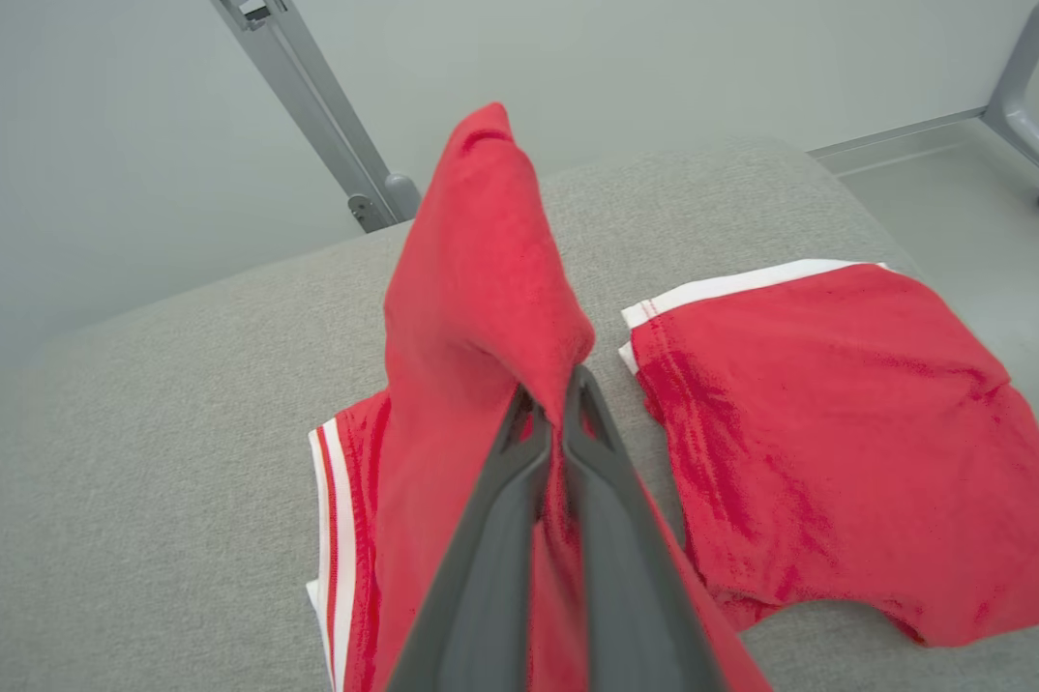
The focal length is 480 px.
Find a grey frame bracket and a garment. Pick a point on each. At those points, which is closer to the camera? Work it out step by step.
Grey frame bracket: at (271, 33), depth ≈ 53.1 cm
Garment: at (869, 485), depth ≈ 18.9 cm
Compare the depths: 18.9 < 53.1
Closer: garment
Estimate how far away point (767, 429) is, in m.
0.20
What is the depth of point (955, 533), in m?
0.18
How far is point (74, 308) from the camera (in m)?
0.77
